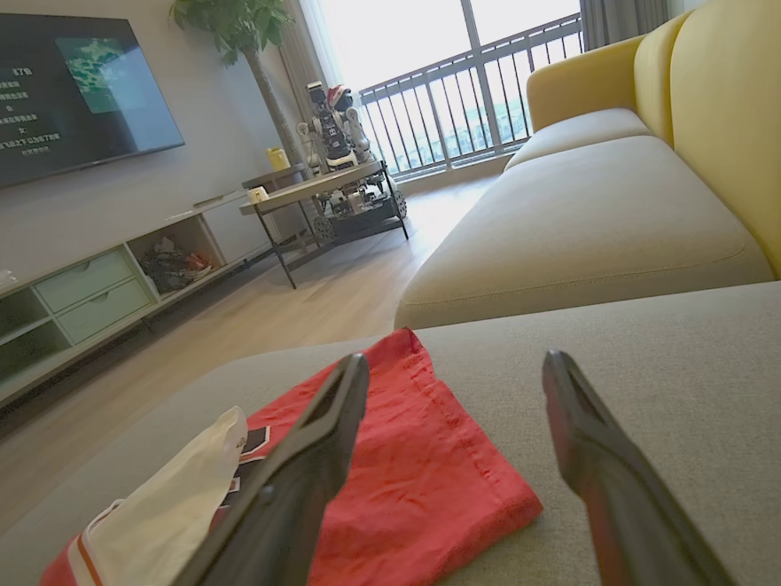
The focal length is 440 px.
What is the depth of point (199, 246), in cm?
257.1
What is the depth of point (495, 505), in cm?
23.6
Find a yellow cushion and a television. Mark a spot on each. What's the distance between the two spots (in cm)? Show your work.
Yellow cushion: pixel (654, 51), depth ≈ 152.6 cm
Television: pixel (27, 89), depth ≈ 197.2 cm
Gap in the image plane ≈ 272.5 cm
Depth gap = 197.2 − 152.6 = 44.6 cm
Distance = √(gap in the image plane² + depth gap²) = √(272.5² + 44.6²) = 276.1 cm
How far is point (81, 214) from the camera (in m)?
2.23
